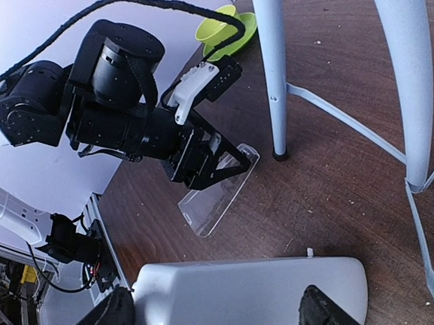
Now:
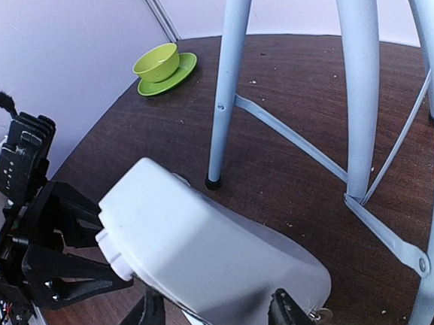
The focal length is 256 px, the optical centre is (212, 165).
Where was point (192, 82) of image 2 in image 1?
[256, 44]
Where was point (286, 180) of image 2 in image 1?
[351, 154]
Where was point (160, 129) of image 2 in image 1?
[229, 95]
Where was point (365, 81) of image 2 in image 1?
[415, 88]
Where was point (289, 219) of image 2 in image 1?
[351, 195]
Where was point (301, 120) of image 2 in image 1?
[367, 87]
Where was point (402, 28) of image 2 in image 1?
out of view
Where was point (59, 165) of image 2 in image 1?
hidden
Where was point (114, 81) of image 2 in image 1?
[179, 47]
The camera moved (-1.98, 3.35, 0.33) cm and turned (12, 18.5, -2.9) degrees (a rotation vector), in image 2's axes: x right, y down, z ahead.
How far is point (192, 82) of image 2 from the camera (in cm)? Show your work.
In image 1: (256, 44)
Lens distortion: too large to triangulate
Depth ≈ 50.5 cm
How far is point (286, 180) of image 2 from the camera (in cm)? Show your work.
In image 1: (351, 154)
Lens distortion: too large to triangulate
Depth ≈ 28.6 cm
